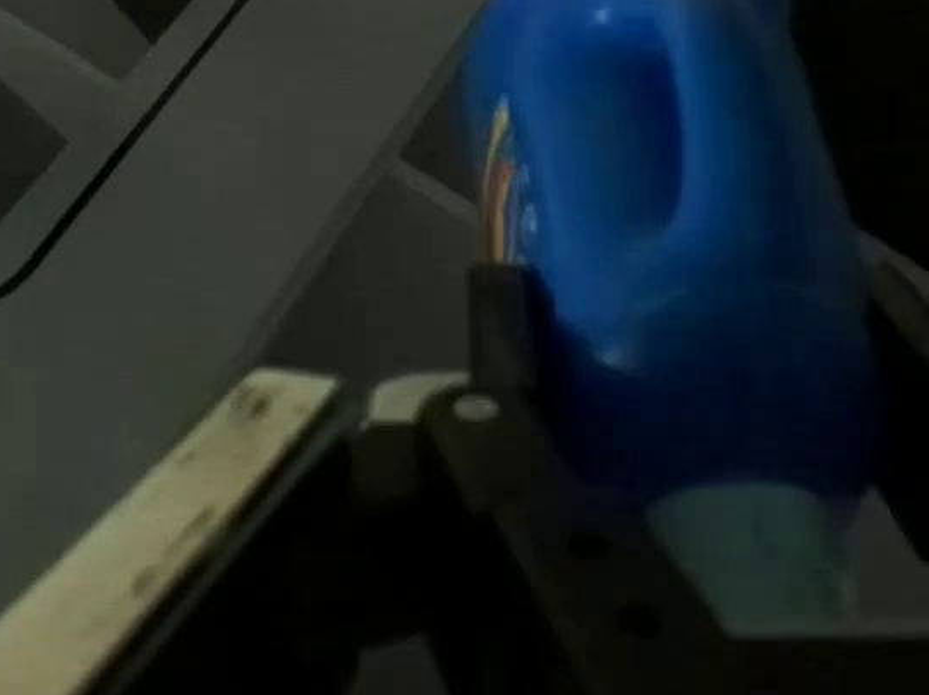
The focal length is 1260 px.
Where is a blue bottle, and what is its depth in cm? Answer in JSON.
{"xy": [661, 193], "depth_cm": 15.5}
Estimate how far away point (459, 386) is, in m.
0.129
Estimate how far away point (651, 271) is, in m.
0.144
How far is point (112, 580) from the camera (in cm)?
9.7
